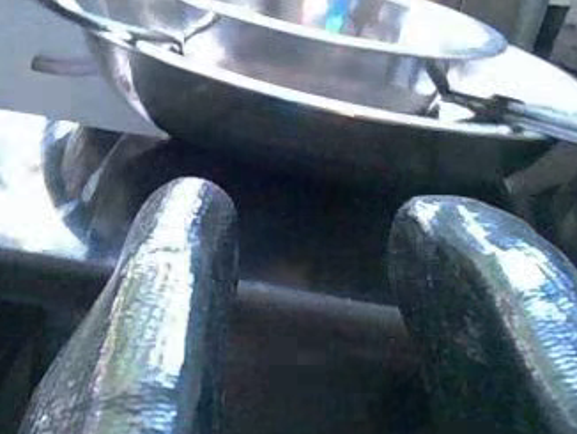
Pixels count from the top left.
What's farther from the viewpoint: the spot at column 388, row 18 or the spot at column 501, row 309?
Options: the spot at column 388, row 18 | the spot at column 501, row 309
the spot at column 388, row 18

How far away does the spot at column 384, row 133 sit from the point where this was shot?
Options: 18.1 centimetres | 27.3 centimetres | 12.0 centimetres | 7.9 centimetres
18.1 centimetres

distance from camera to the spot at column 156, row 259?
Options: 2.2 centimetres | 4.0 centimetres | 7.2 centimetres
7.2 centimetres

If you stretched a string from the spot at column 156, row 259 straight to the spot at column 501, row 410, how long would it be?
Options: 7.4 centimetres | 15.2 centimetres | 31.1 centimetres | 3.6 centimetres
3.6 centimetres

the depth at the spot at column 501, row 410?
Options: 7.0 centimetres | 15.2 centimetres
7.0 centimetres

How far is the spot at column 211, row 43 from me, looking through this camera?
Options: 21.8 centimetres | 10.7 centimetres | 5.2 centimetres
21.8 centimetres

What's the as-the-crow-flies distance from the spot at column 384, row 133 to the spot at column 501, row 309?
Options: 23.2 centimetres | 11.3 centimetres
11.3 centimetres

Along the viewing direction, how far away is the spot at column 161, row 13?
Options: 145.8 centimetres | 80.5 centimetres | 24.5 centimetres | 44.4 centimetres
24.5 centimetres

